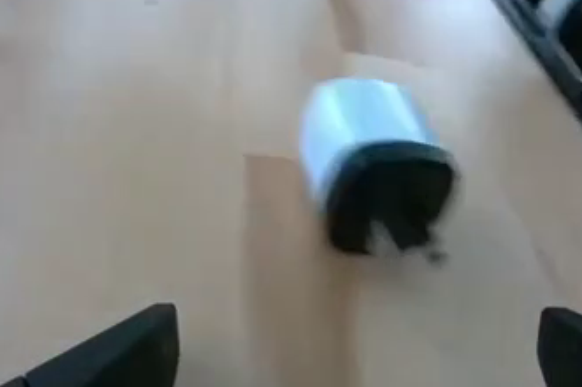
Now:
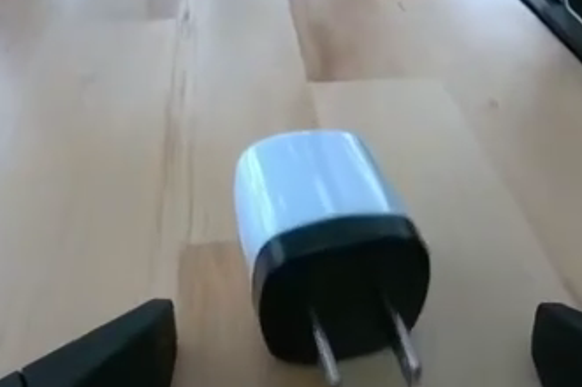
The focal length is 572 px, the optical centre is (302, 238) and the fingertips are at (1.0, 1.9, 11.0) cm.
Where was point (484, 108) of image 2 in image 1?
[478, 103]
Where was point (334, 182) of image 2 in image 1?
[393, 116]
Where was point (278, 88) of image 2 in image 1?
[318, 49]
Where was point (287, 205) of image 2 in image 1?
[359, 126]
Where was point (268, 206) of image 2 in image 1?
[342, 125]
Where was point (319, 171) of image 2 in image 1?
[382, 107]
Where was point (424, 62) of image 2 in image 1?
[434, 54]
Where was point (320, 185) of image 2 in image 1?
[383, 117]
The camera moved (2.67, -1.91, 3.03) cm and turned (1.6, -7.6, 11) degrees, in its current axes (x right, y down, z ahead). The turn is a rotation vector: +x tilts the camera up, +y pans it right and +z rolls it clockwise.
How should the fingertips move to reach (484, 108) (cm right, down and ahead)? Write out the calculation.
Same point in image 1: (478, 103)
Lens distortion: small
Corrected for the turn = (478, 103) rotated by (-1.6, 7.6, -11) degrees = (534, 74)
Parallax in x = 534 − 484 = 50 px
Pixels from centre = 534 − 302 = 232 px
Depth = (focal length × move right − pixels from centre × move ahead) ÷ parallax = (572 × 2.67 − 232 × 3.03) ÷ 50 = (1527.24 − 702.96) ÷ 50 = 824.28 ÷ 50 = 16.5 cm
Right of the camera = (x − centre x) × depth ÷ focal length = (484 − 302) × 16.5 ÷ 572 = 5.2 cm
Down from the camera = (y − centre y) × depth ÷ focal length = (108 − 238) × 16.5 ÷ 572 = -3.8 cm
From the fingertips = (right, down, depth) − fingertips = (5.2, -3.8, 16.5) − (1.0, 1.9, 11.0) = (4.2, -5.7, 5.5) cm
Is that point where the fingertips would close? no
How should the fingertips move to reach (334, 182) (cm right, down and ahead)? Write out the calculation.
Same point in image 1: (393, 116)
Lens distortion: small
Corrected for the turn = (393, 116) rotated by (-1.6, 7.6, -11) degrees = (447, 107)
Parallax in x = 447 − 334 = 113 px
Pixels from centre = 447 − 302 = 145 px
Depth = (focal length × move right − pixels from centre × move ahead) ÷ parallax = (572 × 2.67 − 145 × 3.03) ÷ 113 = (1527.24 − 439.35) ÷ 113 = 1087.89 ÷ 113 = 9.6 cm
Right of the camera = (x − centre x) × depth ÷ focal length = (334 − 302) × 9.6 ÷ 572 = 0.5 cm
Down from the camera = (y − centre y) × depth ÷ focal length = (182 − 238) × 9.6 ÷ 572 = -0.9 cm
From the fingertips = (right, down, depth) − fingertips = (0.5, -0.9, 9.6) − (1.0, 1.9, 11.0) = (-0.5, -2.8, -1.4) cm
Is that point where the fingertips would close? no
